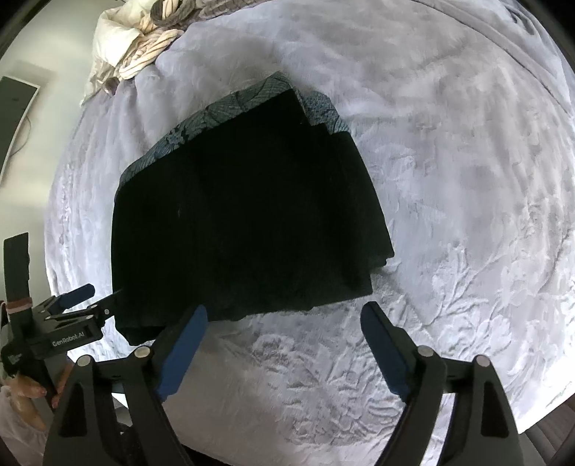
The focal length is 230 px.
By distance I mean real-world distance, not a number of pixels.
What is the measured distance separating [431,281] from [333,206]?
0.345 ft

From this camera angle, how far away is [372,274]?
175 millimetres

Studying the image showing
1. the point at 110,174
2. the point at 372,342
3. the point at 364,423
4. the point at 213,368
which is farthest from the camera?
the point at 110,174

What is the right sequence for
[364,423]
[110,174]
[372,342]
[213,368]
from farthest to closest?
[110,174] > [213,368] > [364,423] > [372,342]

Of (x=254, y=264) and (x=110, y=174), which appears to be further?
(x=110, y=174)

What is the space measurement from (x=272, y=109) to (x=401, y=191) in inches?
4.98

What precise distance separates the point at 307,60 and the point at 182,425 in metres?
0.49

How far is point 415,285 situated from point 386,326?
0.316ft

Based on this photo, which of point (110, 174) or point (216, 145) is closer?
point (216, 145)

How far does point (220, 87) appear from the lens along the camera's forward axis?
25.0 cm

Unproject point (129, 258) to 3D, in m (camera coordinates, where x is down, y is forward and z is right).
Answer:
(0.026, 0.204, -0.172)

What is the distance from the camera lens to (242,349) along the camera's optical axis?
19.8 centimetres

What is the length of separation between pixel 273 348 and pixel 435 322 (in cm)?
14.6

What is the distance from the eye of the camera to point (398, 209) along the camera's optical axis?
0.18 meters

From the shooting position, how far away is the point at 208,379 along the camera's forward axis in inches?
7.76

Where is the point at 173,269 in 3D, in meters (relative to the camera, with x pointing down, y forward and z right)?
(0.032, 0.184, -0.102)

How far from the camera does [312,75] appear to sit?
21.3 centimetres

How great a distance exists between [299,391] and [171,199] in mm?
214

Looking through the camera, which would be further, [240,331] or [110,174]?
[110,174]

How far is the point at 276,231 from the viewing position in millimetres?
160

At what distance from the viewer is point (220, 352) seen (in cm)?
20.2

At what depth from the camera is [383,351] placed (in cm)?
8.1

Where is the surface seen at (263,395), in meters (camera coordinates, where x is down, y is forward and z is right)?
(0.159, 0.180, -0.023)
